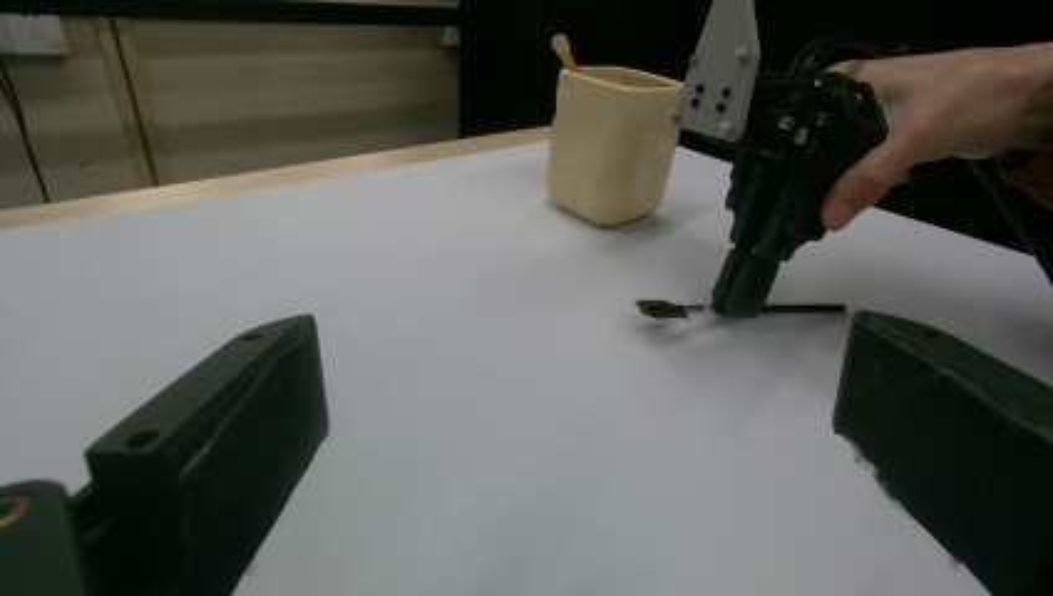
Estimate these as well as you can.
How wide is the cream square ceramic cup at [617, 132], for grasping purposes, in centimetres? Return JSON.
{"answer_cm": 9.4}
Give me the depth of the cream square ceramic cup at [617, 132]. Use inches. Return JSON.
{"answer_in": 15.4}
